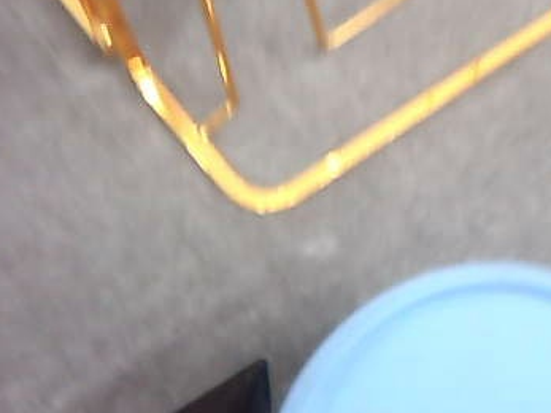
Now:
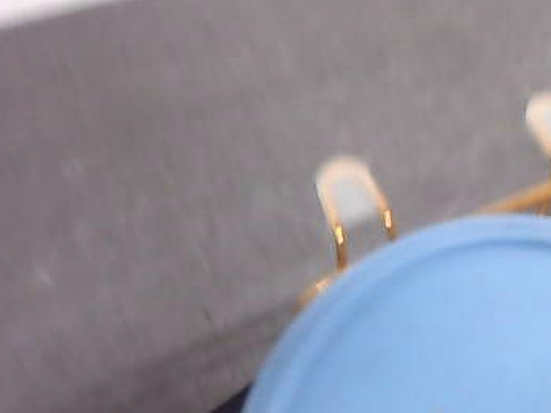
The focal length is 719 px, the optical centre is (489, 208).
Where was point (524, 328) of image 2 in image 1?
moved
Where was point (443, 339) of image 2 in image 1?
moved
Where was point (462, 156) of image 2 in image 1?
out of view
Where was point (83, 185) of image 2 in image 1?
out of view
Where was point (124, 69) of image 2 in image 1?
out of view
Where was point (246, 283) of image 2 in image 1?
out of view
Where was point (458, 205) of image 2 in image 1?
out of view
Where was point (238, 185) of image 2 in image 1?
out of view
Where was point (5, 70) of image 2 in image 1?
out of view
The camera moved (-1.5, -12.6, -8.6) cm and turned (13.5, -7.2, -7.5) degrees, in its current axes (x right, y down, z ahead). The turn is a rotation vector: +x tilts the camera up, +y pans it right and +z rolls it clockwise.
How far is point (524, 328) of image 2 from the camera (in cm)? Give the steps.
In image 1: it moved, so can't triangulate
Estimated depth ≈ 7.8 cm
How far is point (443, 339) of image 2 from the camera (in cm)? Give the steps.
In image 1: it moved, so can't triangulate
Estimated depth ≈ 7.7 cm
